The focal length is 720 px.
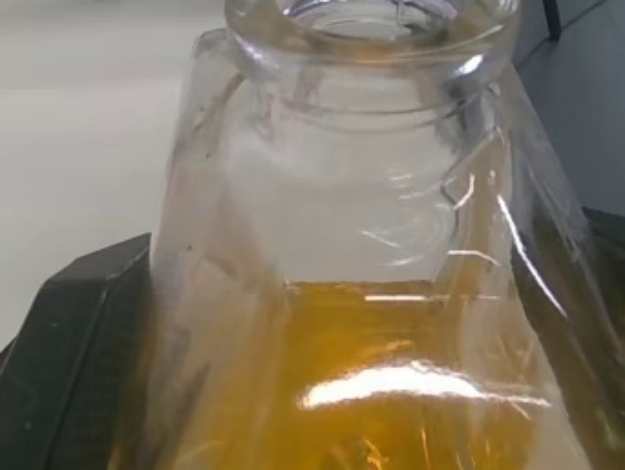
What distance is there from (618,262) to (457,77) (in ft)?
0.087

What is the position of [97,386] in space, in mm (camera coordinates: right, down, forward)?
(-19, 14, 66)

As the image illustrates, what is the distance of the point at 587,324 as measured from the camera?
74 mm

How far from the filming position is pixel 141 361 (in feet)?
0.237

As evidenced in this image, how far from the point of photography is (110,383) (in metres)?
0.067

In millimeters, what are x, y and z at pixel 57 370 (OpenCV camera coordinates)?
(-23, 12, 65)

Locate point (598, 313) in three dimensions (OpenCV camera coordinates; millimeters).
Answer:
(29, 8, 75)

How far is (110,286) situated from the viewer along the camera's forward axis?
0.074 m

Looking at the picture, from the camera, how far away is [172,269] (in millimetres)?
81

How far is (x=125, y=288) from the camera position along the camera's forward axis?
0.075 m

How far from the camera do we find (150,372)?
72 mm

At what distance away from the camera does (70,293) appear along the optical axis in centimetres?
7.3

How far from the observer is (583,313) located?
0.245 ft
